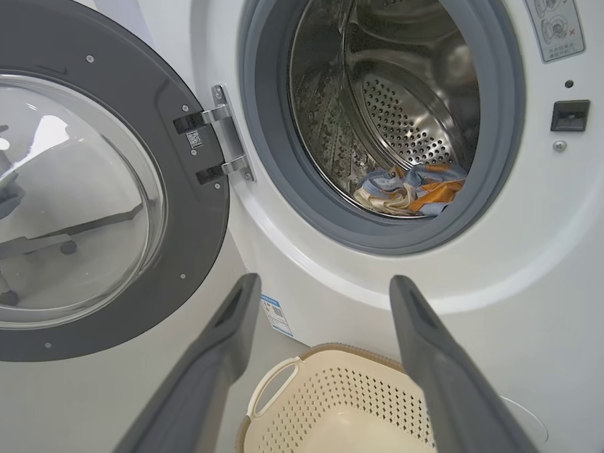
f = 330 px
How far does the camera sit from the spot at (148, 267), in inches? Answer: 18.3 inches, roughly.
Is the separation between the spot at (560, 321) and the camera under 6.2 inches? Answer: no
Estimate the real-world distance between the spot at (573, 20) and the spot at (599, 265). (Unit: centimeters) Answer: That's roughly 17.7 centimeters.
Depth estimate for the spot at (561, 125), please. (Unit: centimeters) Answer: The camera is 22.3 centimeters from the spot at (561, 125).
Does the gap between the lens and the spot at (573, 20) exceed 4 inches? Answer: yes
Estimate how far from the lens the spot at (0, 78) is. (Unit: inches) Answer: Approximately 13.0 inches.
